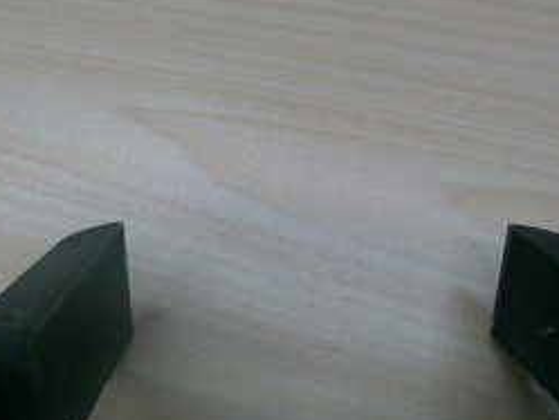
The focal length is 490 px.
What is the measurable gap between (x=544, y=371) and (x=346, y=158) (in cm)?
6.7

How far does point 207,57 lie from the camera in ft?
0.472

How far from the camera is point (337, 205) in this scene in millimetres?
119

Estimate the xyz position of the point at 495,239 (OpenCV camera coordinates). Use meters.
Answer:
(0.051, 0.007, 0.115)

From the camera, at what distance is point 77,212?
117 millimetres

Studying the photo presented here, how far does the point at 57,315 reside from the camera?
0.063m

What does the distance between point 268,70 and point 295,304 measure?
0.070 meters

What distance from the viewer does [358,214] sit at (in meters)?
0.118

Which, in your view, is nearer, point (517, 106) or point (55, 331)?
point (55, 331)

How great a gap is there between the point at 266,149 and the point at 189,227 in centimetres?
2.9

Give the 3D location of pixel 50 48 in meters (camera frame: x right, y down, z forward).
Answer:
(-0.069, -0.049, 0.145)

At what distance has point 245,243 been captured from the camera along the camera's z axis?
0.114 metres

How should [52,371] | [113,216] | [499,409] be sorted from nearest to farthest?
1. [52,371]
2. [499,409]
3. [113,216]

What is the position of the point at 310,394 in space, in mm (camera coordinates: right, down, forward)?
(6, 37, 98)

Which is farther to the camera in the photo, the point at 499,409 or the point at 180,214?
the point at 180,214

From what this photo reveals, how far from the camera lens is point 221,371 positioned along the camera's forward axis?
99 millimetres

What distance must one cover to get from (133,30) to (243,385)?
11.1 centimetres

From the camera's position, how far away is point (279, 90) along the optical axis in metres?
0.137

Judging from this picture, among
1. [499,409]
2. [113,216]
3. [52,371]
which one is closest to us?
[52,371]

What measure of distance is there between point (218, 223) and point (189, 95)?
0.137 ft

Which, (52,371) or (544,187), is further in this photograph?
(544,187)

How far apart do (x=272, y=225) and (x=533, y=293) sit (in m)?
0.057

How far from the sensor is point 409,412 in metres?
0.096
